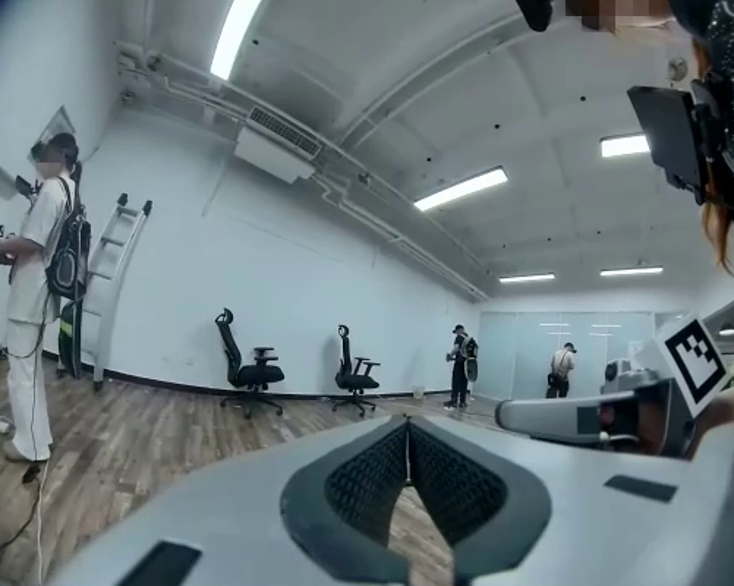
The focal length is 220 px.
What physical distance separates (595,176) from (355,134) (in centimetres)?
357.6

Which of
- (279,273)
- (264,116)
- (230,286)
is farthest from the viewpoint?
(279,273)

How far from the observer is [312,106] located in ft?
7.56

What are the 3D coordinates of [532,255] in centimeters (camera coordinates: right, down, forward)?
(408.9, -100.1, 455.2)

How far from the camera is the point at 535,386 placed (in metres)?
4.10

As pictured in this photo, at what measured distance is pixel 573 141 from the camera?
1.77 m

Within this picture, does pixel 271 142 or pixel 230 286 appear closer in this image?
pixel 271 142

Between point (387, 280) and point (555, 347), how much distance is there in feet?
14.30

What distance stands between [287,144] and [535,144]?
3.13 meters

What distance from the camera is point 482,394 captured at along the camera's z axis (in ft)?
16.73

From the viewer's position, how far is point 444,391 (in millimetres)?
5135

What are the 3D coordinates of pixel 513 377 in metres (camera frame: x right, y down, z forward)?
(3.669, 2.161, 4.606)

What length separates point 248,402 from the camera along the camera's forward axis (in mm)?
2517

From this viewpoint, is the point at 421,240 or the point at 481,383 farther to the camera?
the point at 481,383

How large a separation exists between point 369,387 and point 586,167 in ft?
14.93

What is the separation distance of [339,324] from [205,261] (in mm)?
2073

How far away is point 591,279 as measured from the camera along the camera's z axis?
12.246 feet

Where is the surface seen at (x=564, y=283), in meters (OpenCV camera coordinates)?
(4.958, -0.307, 4.255)

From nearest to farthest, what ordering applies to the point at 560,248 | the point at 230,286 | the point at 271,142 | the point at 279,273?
1. the point at 271,142
2. the point at 230,286
3. the point at 279,273
4. the point at 560,248

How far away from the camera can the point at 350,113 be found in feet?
7.65

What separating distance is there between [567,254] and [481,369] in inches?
151.99

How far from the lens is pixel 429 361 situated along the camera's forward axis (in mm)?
4822

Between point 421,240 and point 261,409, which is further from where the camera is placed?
point 421,240
